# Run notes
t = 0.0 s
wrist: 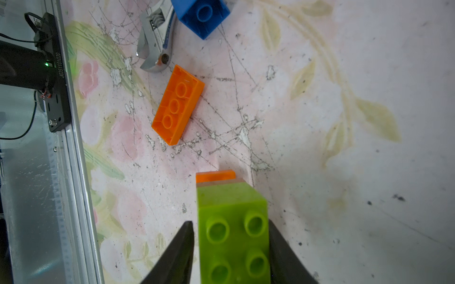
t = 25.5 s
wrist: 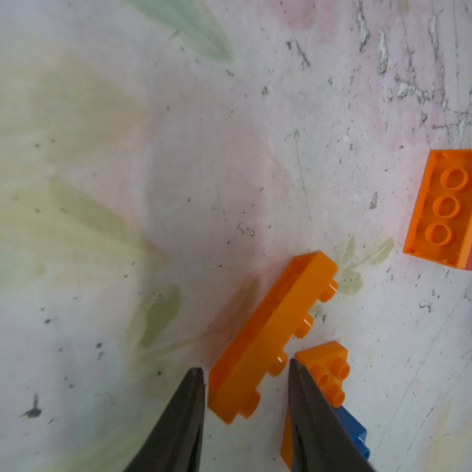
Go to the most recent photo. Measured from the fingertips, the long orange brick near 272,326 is 2.1 cm away.
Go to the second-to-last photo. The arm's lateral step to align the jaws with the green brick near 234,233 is 0.3 cm right.
